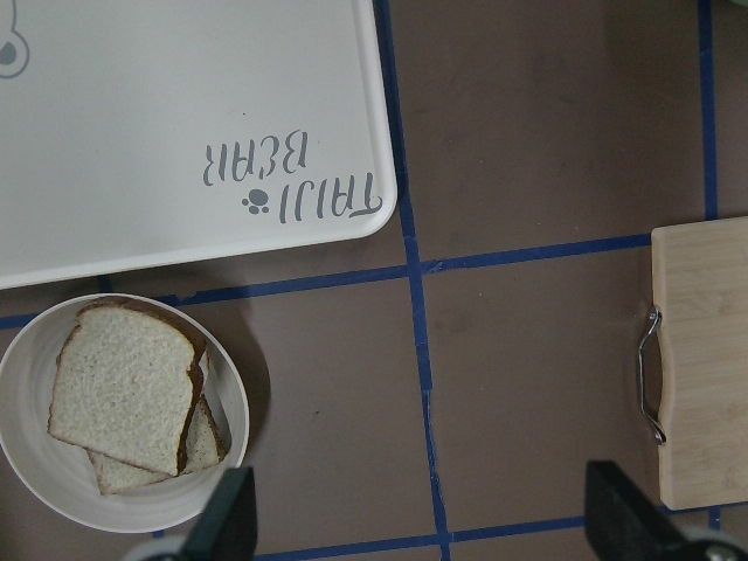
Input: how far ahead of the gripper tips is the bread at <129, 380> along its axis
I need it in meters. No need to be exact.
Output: about 0.24 meters
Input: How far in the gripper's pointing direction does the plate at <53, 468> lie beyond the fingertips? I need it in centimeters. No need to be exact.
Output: about 26 centimeters
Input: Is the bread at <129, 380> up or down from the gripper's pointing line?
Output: down
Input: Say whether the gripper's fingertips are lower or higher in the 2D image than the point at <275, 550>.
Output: higher
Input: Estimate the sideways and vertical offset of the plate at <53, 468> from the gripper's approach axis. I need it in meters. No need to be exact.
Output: left: 0.28 meters, down: 0.12 meters
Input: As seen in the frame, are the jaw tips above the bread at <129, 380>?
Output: no
